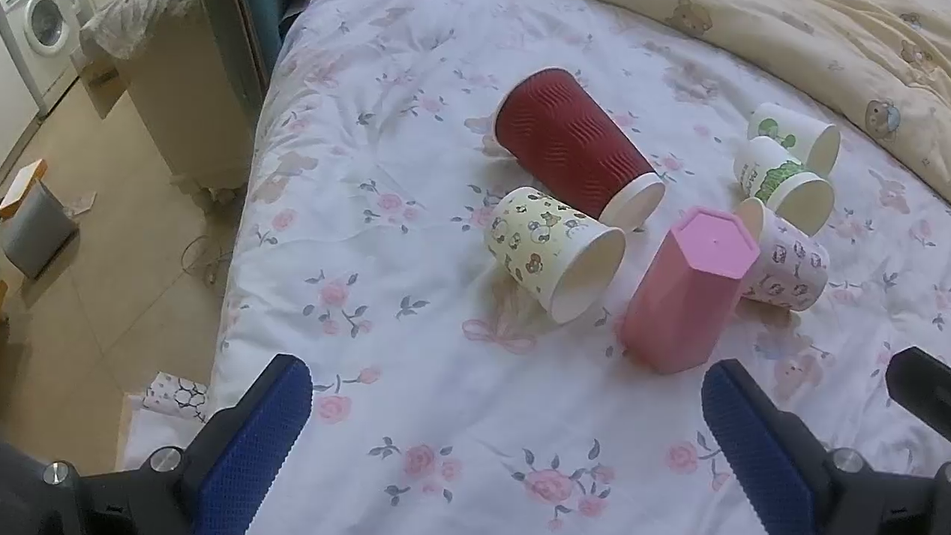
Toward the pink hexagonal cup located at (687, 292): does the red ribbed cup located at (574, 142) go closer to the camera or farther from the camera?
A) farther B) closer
B)
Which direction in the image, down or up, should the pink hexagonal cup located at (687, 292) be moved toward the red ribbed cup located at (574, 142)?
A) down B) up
B)
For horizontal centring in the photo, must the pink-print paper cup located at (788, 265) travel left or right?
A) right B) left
B)
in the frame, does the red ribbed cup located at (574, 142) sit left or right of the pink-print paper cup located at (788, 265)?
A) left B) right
A)
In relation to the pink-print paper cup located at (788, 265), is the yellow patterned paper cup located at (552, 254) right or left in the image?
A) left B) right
A)
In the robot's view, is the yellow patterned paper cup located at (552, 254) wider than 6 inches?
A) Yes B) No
B)
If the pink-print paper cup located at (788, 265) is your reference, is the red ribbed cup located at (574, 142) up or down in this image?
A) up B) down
A)
